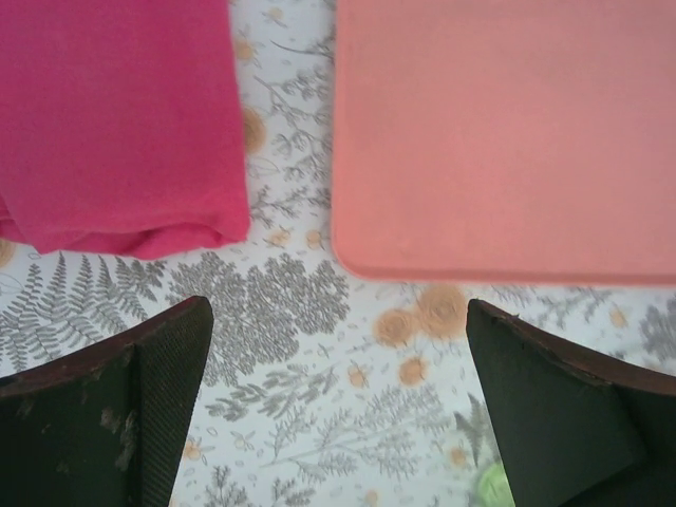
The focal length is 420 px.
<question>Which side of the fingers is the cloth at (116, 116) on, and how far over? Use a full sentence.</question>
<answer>Laterally, the cloth at (116, 116) lies away from the gripper tips by 6.0 in left.</answer>
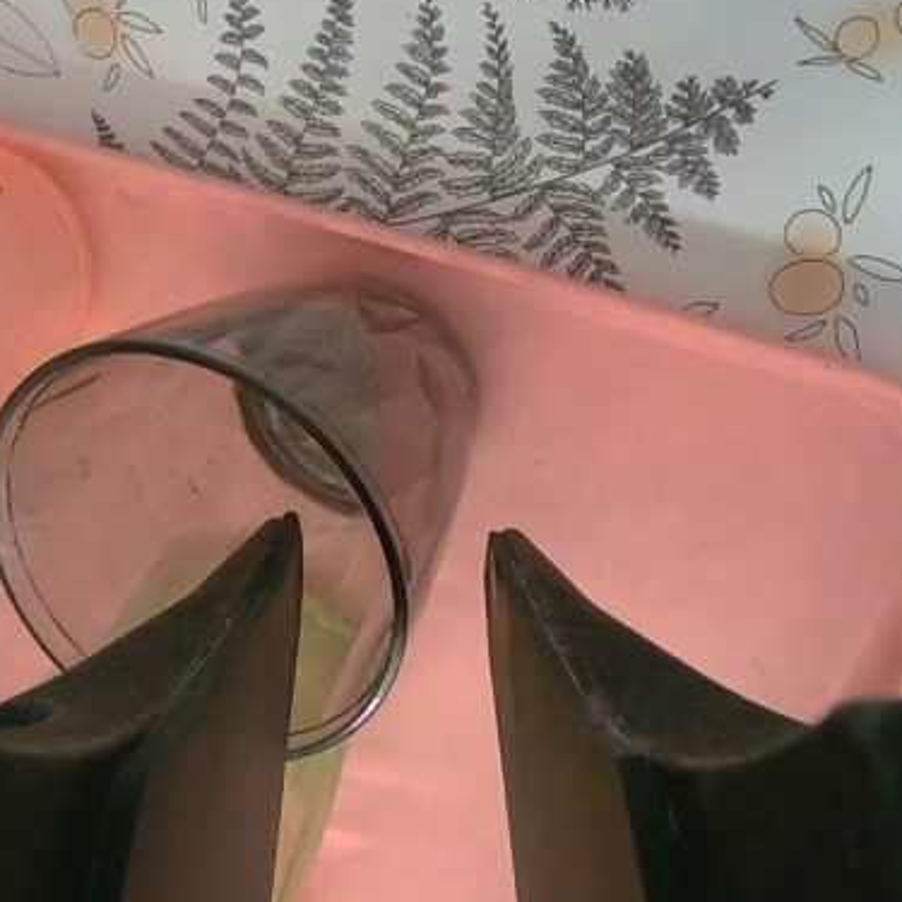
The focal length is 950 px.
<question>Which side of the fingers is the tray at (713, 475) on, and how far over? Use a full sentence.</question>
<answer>Laterally, the tray at (713, 475) lies away from the gripper tips by 2.5 in right.</answer>
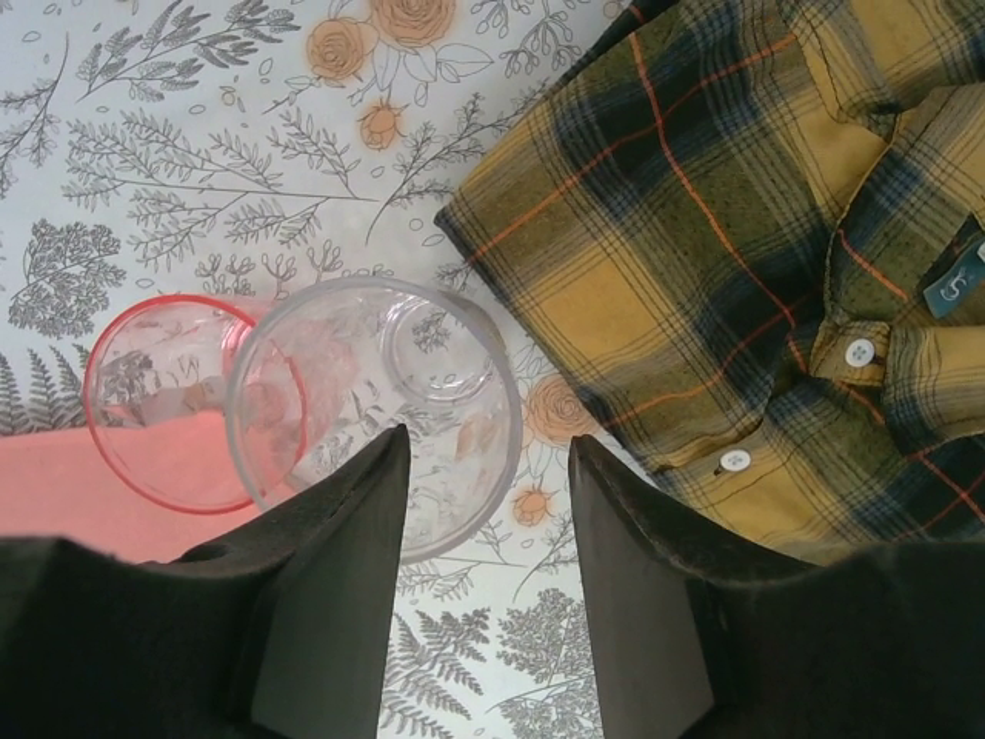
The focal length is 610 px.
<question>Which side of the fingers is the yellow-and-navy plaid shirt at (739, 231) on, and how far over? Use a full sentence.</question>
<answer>Laterally, the yellow-and-navy plaid shirt at (739, 231) lies away from the gripper tips by 4.0 in right.</answer>
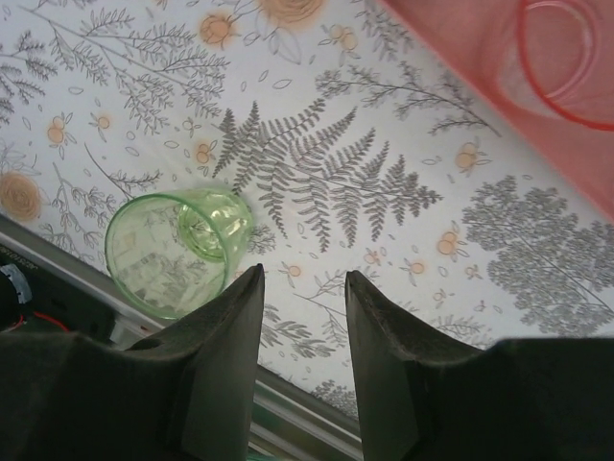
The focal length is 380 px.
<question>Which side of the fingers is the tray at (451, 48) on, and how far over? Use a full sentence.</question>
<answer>Laterally, the tray at (451, 48) lies away from the gripper tips by 3.4 in right.</answer>
